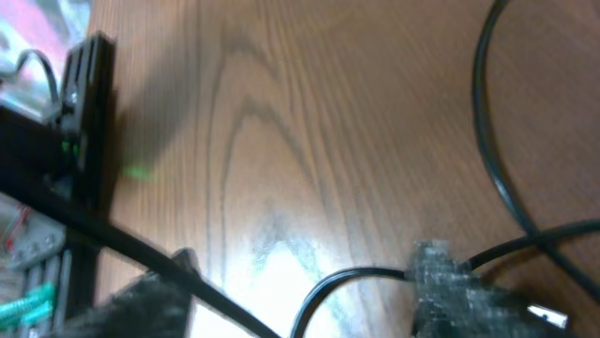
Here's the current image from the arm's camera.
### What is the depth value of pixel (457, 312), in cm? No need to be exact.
7cm

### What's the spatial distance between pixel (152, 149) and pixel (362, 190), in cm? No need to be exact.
21cm

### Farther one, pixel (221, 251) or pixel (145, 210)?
pixel (145, 210)

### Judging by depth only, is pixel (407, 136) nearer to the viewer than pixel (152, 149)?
yes

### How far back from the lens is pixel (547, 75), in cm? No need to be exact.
17cm

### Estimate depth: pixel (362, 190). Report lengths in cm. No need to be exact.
19cm

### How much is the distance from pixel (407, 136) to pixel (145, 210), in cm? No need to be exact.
22cm

